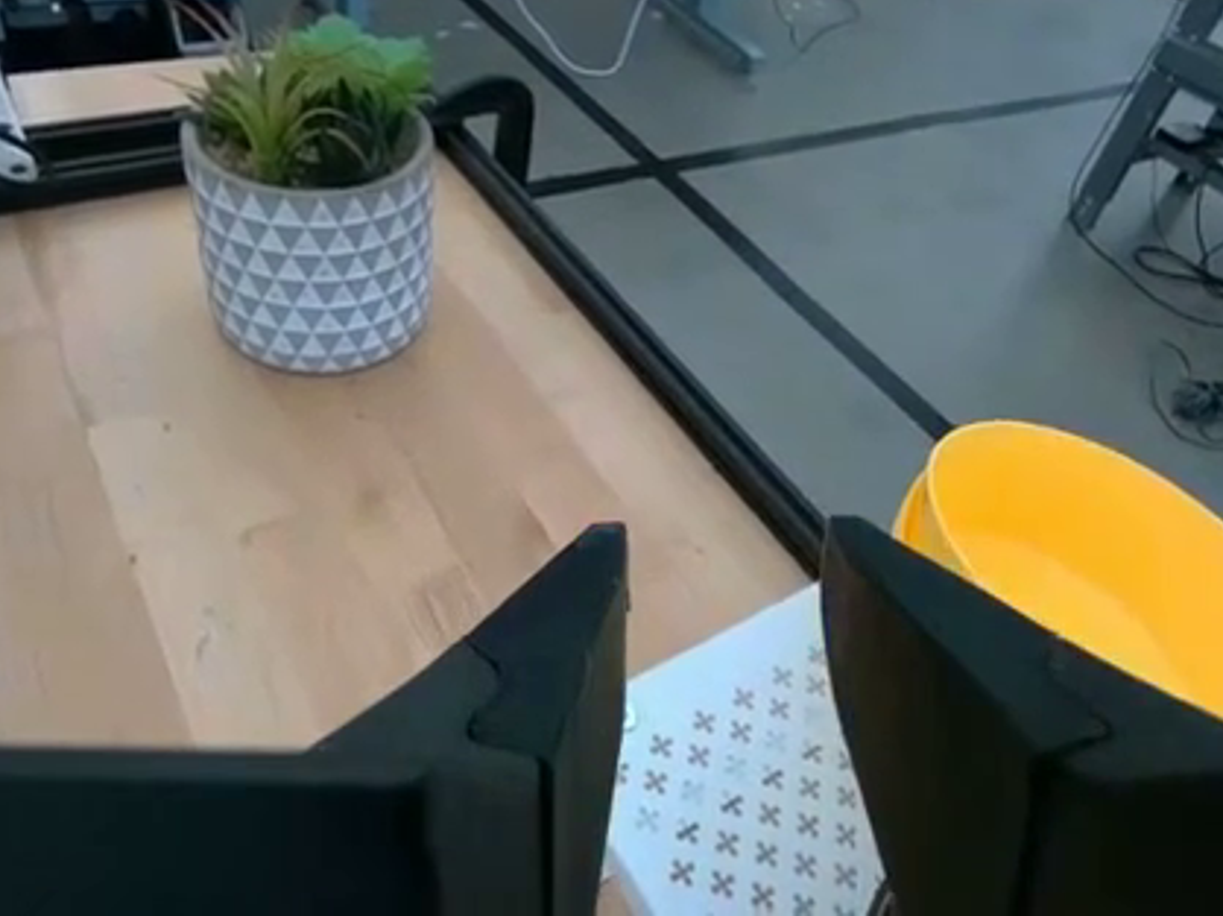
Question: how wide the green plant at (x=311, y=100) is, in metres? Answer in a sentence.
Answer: To fit around the green plant at (x=311, y=100), the fingers should spread 0.08 metres.

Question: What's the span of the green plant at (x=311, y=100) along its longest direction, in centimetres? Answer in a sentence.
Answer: Measured along its longest side, the green plant at (x=311, y=100) is about 12 centimetres.

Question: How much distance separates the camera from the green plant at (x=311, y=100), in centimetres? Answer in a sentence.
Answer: Seen from the camera, the green plant at (x=311, y=100) lies at a depth of 47 centimetres.

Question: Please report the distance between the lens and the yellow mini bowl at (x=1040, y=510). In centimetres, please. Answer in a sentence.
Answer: The camera sees the yellow mini bowl at (x=1040, y=510) at a depth of 33 centimetres.

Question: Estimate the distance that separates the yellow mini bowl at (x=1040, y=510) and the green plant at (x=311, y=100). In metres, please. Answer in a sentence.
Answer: A straight line from the yellow mini bowl at (x=1040, y=510) to the green plant at (x=311, y=100) would be 0.38 metres long.

